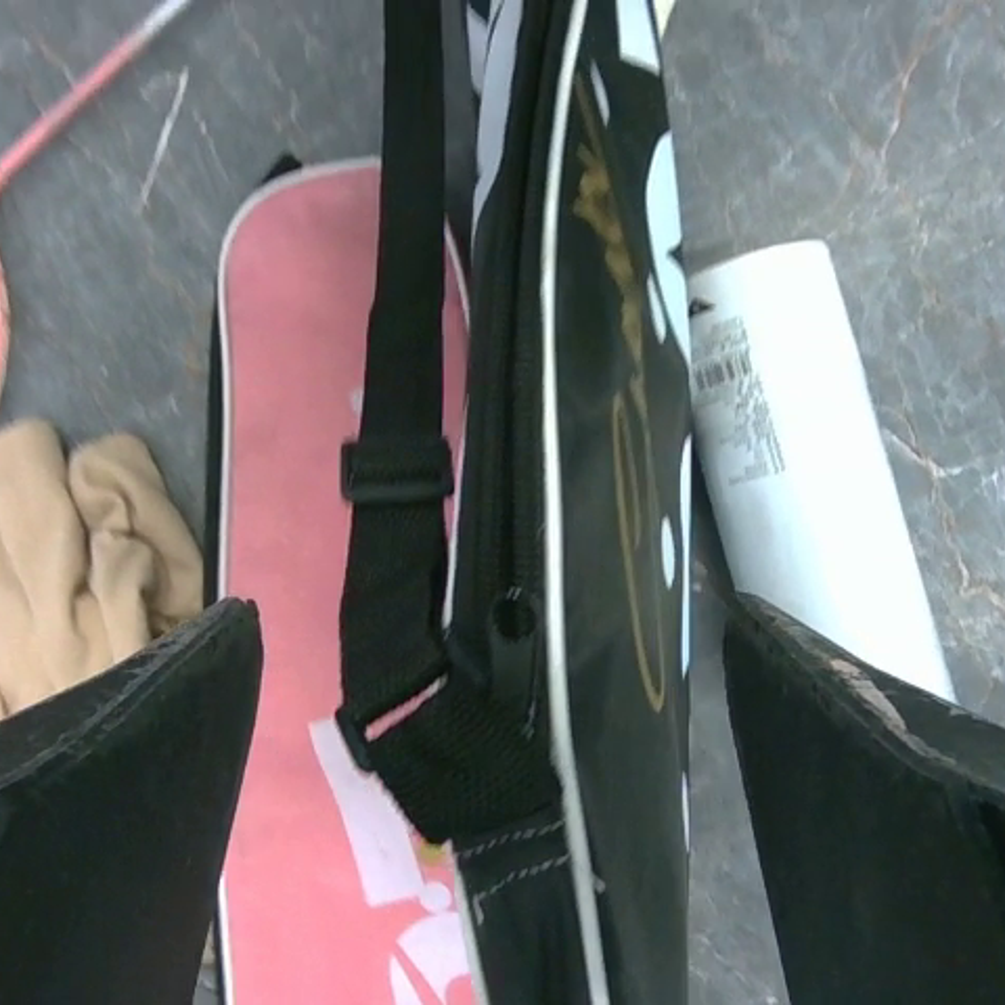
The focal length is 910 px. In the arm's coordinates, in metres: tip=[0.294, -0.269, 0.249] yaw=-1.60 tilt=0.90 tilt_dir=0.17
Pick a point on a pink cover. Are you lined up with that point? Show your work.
Pink cover: pixel (342, 926)
Where the gripper would land, going straight down: (490, 618)
Error right in the picture ~ -0.117 m
Error up in the picture ~ -0.157 m
Picture right, in the arm's axes = (cos(yaw), sin(yaw)) = (cos(-1.60), sin(-1.60)) = (-0.029, -1.000)
Picture up, in the arm's axes = (-sin(yaw), cos(yaw)) = (1.000, -0.029)
Move = error right * picture right + error up * picture up = -0.117 * (-0.029, -1.000) + (-0.157) * (1.000, -0.029) = (-0.154, 0.122) m
Target = tip + move = (0.294, -0.269) + (-0.154, 0.122) = (0.140, -0.147) m
Distance to move = sqrt((-0.154)**2 + 0.122**2) = 0.196 m
Lined up (within 0.02 m)? 0.196 >= 0.02, so no
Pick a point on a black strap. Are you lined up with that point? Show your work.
Black strap: pixel (440, 744)
Where the gripper would land, going straight down: (490, 618)
Error right in the picture ~ -0.006 m
Error up in the picture ~ -0.019 m
Picture right, in the arm's axes = (cos(yaw), sin(yaw)) = (cos(-1.60), sin(-1.60)) = (-0.029, -1.000)
Picture up, in the arm's axes = (-sin(yaw), cos(yaw)) = (1.000, -0.029)
Move = error right * picture right + error up * picture up = -0.006 * (-0.029, -1.000) + (-0.019) * (1.000, -0.029) = (-0.019, 0.007) m
Target = tip + move = (0.294, -0.269) + (-0.019, 0.007) = (0.275, -0.262) m
Distance to move = sqrt((-0.019)**2 + 0.007**2) = 0.02025 m
Lined up (within 0.02 m)? 0.02025 >= 0.02, so no
